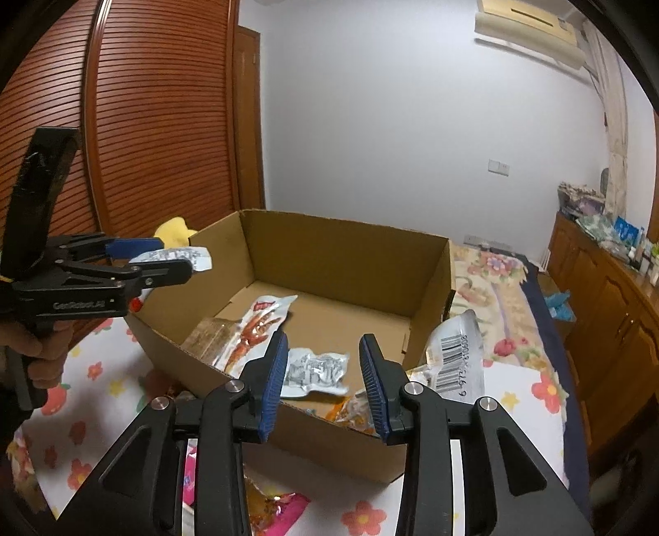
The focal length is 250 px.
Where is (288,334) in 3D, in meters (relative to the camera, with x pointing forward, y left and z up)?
(0.320, 0.044, -0.079)

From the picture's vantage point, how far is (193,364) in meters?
0.14

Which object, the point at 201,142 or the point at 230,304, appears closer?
the point at 230,304

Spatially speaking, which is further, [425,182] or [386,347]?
[425,182]

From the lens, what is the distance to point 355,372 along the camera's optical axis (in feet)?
0.87

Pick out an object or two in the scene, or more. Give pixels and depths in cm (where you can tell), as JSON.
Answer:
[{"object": "flowered bedspread", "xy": [91, 384]}, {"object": "pink packet", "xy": [280, 511]}, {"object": "brown packet", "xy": [210, 338], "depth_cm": 29.3}, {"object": "silver packet", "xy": [315, 371], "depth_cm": 24.6}, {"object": "red-printed packet", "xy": [260, 326], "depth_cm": 30.3}]

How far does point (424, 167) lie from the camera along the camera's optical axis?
5.384 ft

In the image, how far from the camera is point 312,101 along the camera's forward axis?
1693 mm

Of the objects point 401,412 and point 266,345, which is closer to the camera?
point 401,412

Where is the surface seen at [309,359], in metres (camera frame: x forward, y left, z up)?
(0.260, 0.014, -0.093)

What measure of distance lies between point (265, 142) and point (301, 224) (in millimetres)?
2080

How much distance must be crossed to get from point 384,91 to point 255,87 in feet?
3.49

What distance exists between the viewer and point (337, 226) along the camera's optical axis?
1.043 feet

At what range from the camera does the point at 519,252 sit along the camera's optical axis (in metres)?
1.60

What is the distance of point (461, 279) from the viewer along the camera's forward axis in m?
0.94

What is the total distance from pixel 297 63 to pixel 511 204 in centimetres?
202.7

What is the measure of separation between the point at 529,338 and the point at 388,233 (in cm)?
73.1

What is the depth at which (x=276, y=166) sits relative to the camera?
2110mm
